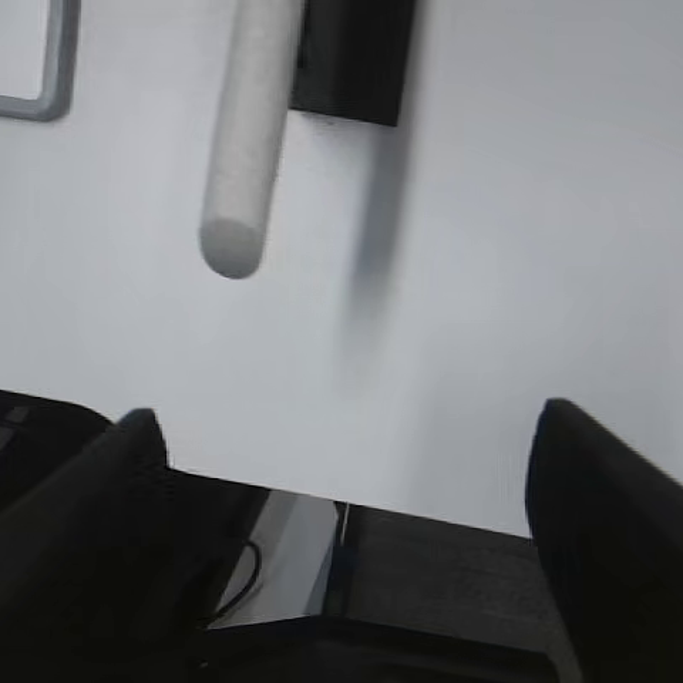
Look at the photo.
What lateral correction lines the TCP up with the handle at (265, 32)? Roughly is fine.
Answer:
0.02 m left
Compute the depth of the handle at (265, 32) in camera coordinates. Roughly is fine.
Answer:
0.20 m
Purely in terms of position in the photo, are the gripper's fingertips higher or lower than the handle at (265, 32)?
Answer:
lower
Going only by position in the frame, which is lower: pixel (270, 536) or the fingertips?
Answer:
pixel (270, 536)
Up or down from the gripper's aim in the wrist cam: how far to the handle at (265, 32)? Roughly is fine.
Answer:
0.06 m up
